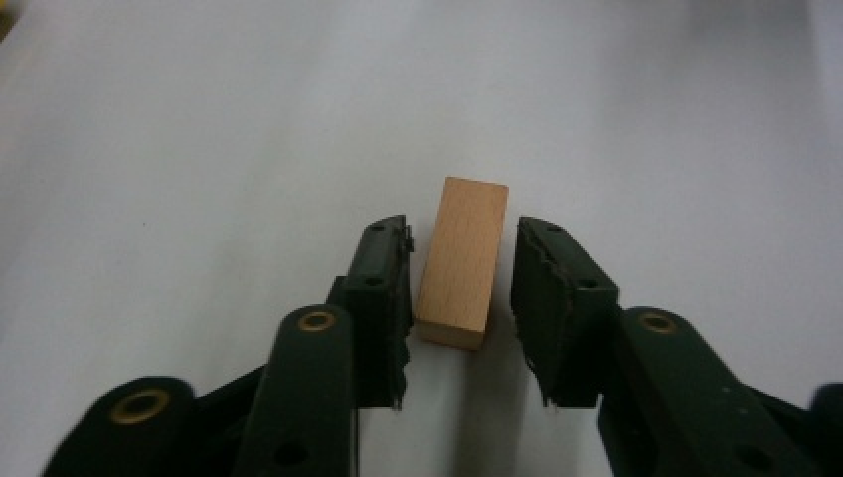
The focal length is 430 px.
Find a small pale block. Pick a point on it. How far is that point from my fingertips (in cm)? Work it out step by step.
Where the fingertips would meet: at (458, 267), depth ≈ 11.4 cm
Small pale block: at (462, 261), depth ≈ 9.5 cm
Forward = object depth - fingertip depth = 9.5 - 11.4 = -1.9 cm
Right of the fingertips ≈ -0.1 cm
Down from the fingertips ≈ -0.3 cm
Distance = √(forward² + right² + down²) = √((-1.9)² + (-0.1)² + (-0.3)²) = 1.9 cm
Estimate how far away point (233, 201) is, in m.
0.13
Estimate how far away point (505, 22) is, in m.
0.16
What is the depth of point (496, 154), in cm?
13.5
